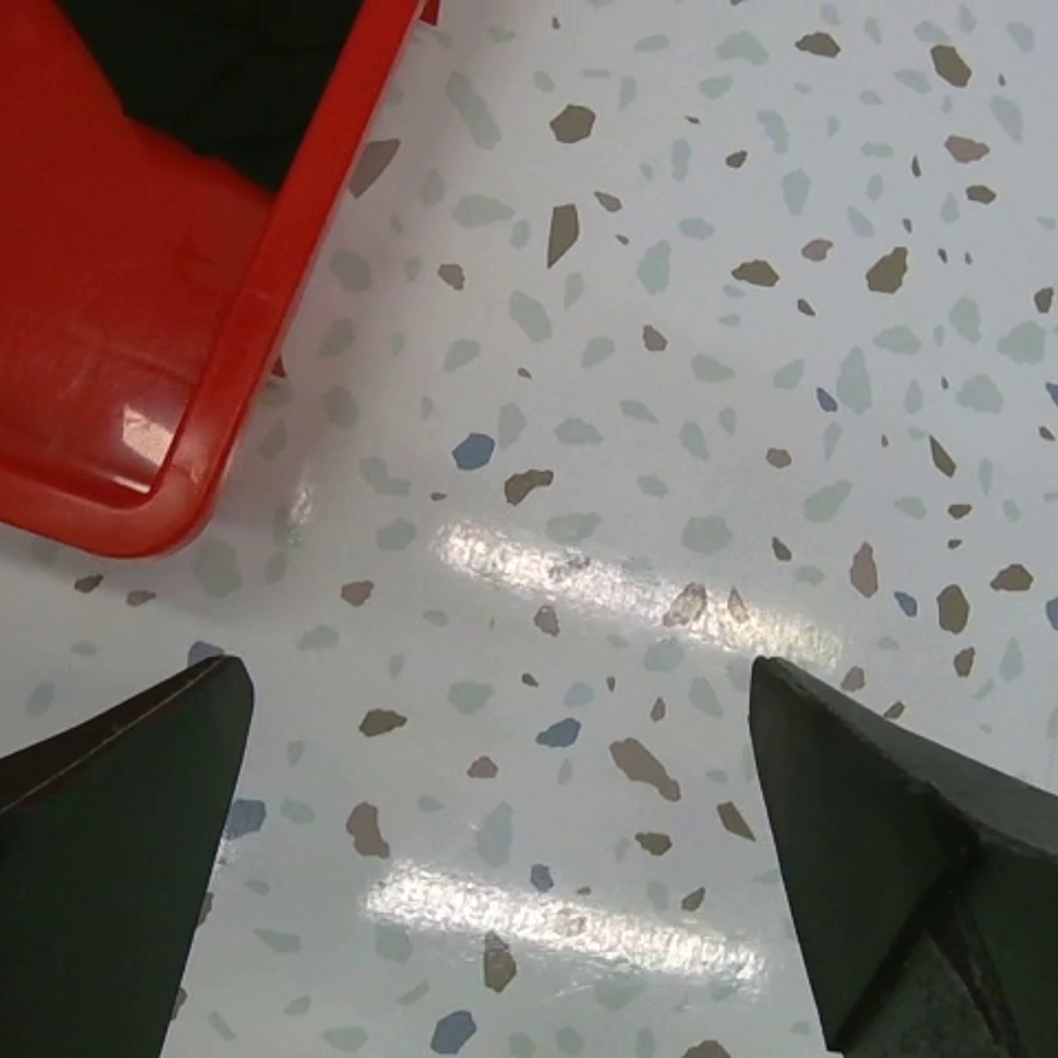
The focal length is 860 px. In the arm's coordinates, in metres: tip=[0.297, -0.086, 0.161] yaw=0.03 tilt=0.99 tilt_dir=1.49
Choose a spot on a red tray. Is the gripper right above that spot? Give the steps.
Red tray: at (60, 292)
Spot straight below the gripper: (436, 668)
Error right in the image ≈ -0.127 m
Error up in the image ≈ 0.122 m
Image right, in the arm's axes = (cos(yaw), sin(yaw)) = (cos(0.03), sin(0.03)) = (1.000, 0.030)
Image up, in the arm's axes = (-sin(yaw), cos(yaw)) = (-0.030, 1.000)
Move = error right · image right + error up · image up = -0.127 · (1.000, 0.030) + 0.122 · (-0.030, 1.000) = (-0.131, 0.118) m
Target = tip + move = (0.297, -0.086) + (-0.131, 0.118) = (0.166, 0.032) m
Length of the move = √((-0.131)² + 0.118²) = 0.176 m
Lined up (within 0.02 m)? 0.176 ≥ 0.02, so no
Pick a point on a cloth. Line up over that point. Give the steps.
Cloth: at (223, 76)
Spot straight below the gripper: (436, 668)
Error right in the image ≈ -0.075 m
Error up in the image ≈ 0.190 m
Image right, in the arm's axes = (cos(yaw), sin(yaw)) = (cos(0.03), sin(0.03)) = (1.000, 0.030)
Image up, in the arm's axes = (-sin(yaw), cos(yaw)) = (-0.030, 1.000)
Move = error right · image right + error up · image up = -0.075 · (1.000, 0.030) + 0.190 · (-0.030, 1.000) = (-0.081, 0.188) m
Target = tip + move = (0.297, -0.086) + (-0.081, 0.188) = (0.216, 0.102) m
Length of the move = √((-0.081)² + 0.188²) = 0.205 m
Lined up already (within 0.02 m)? 0.205 ≥ 0.02, so no
